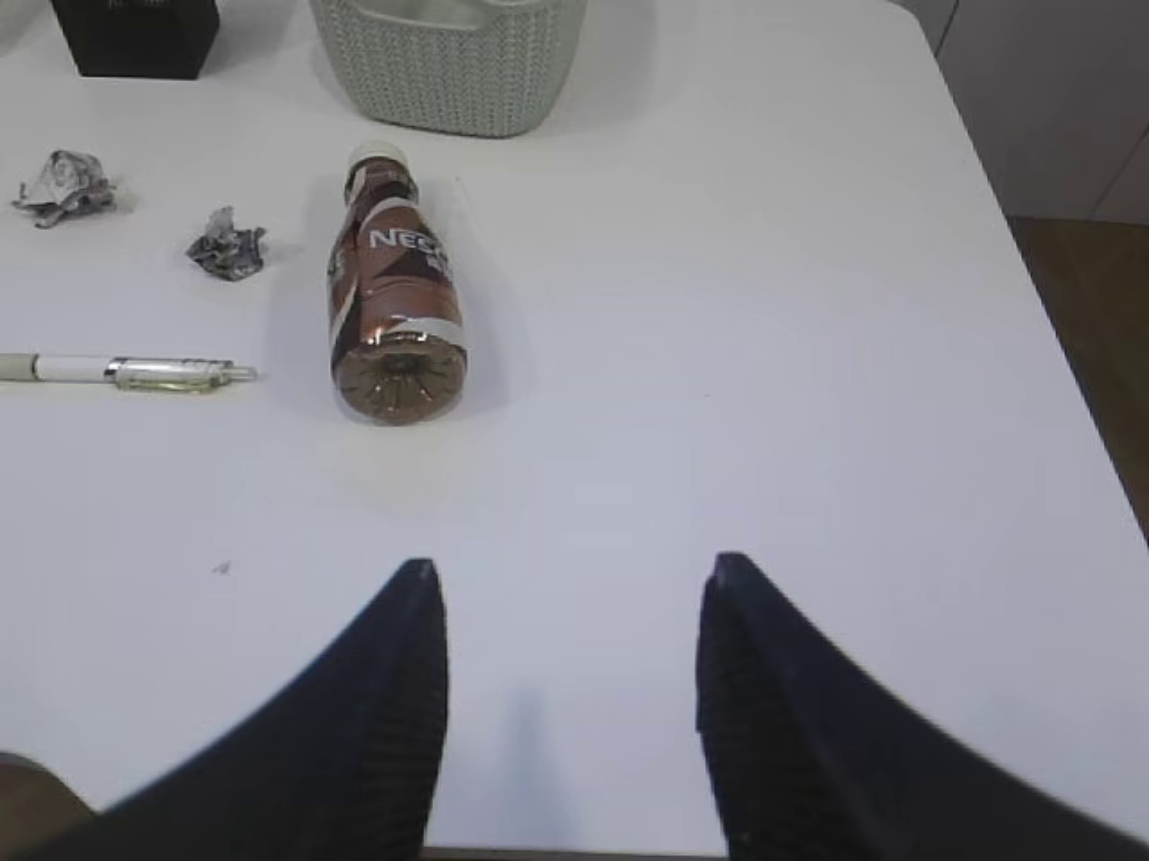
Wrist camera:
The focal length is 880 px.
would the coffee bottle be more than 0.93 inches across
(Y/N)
Y
